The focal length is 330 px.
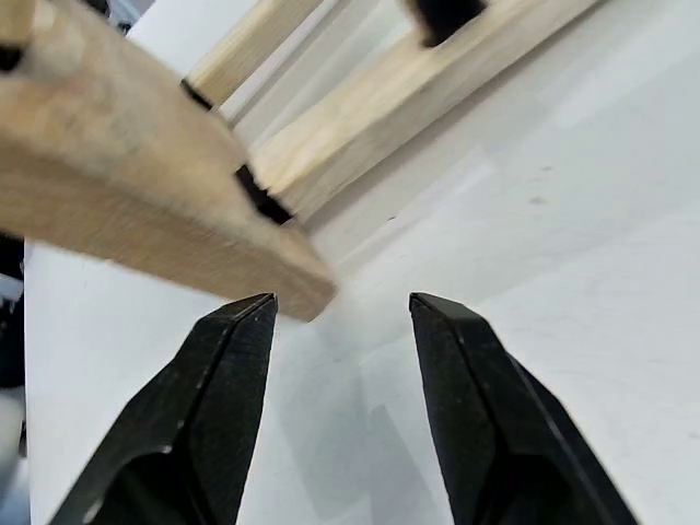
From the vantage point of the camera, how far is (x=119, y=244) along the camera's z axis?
0.308ft

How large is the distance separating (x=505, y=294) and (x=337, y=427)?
0.08 metres

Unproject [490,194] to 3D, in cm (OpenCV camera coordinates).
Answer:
(6.1, -3.8, 14.1)

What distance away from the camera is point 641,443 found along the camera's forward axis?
0.306 feet

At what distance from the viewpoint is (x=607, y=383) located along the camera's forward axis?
102mm

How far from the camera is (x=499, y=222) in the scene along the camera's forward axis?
135mm

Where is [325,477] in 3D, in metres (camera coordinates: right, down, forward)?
(-0.008, 0.073, 0.125)

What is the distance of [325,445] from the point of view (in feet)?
0.43

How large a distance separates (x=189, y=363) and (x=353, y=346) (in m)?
0.09

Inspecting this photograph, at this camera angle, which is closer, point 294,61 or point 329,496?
point 329,496

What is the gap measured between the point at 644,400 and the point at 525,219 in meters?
0.07

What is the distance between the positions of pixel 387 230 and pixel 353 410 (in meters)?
0.08

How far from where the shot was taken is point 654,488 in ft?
0.29

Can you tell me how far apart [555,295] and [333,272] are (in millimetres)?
91

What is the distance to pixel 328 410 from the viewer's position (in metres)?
0.14

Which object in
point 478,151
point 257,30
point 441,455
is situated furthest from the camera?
point 257,30

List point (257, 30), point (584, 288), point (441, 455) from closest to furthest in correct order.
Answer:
point (441, 455) → point (584, 288) → point (257, 30)

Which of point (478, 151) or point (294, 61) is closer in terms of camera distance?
point (478, 151)

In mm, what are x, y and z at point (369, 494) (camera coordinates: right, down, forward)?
(8, 74, 116)

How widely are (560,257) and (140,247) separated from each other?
13.9cm

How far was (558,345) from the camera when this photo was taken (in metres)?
0.11

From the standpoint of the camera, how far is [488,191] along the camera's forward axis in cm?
14.2

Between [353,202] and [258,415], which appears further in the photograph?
[353,202]
